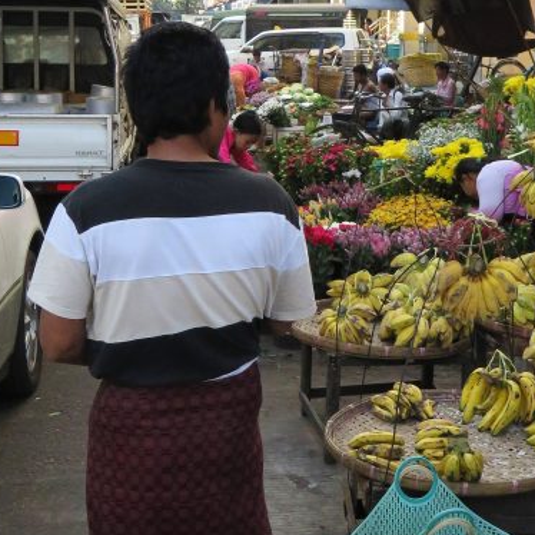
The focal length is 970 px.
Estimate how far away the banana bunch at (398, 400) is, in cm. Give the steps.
Opposite edges: (371, 407), (433, 401)
Actual span: about 25.2 cm
Span in pixels = sqrt((433 - 371)^2 + (407 - 401)^2) = 62 px
Depth = focal length * actual span / span in pixels = 970 * 25.2 / 62 = 394.3 cm
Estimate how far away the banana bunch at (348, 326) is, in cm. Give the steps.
Opposite edges: (317, 326), (373, 326)
Actual span: about 27.3 cm
Span in pixels = 373 - 317 = 56 px
Depth = focal length * actual span / span in pixels = 970 * 27.3 / 56 = 472.9 cm
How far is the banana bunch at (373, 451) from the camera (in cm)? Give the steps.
Opposite edges: (349, 441), (405, 453)
Actual span: about 21.4 cm
Span in pixels = sqrt((405 - 349)^2 + (453 - 441)^2) = 57 px
Depth = focal length * actual span / span in pixels = 970 * 21.4 / 57 = 364.2 cm
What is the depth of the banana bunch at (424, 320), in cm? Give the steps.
Opposite edges: (378, 331), (460, 327)
Actual span: about 39.3 cm
Span in pixels = sqrt((460 - 378)^2 + (331 - 327)^2) = 82 px
Depth = focal length * actual span / span in pixels = 970 * 39.3 / 82 = 464.9 cm
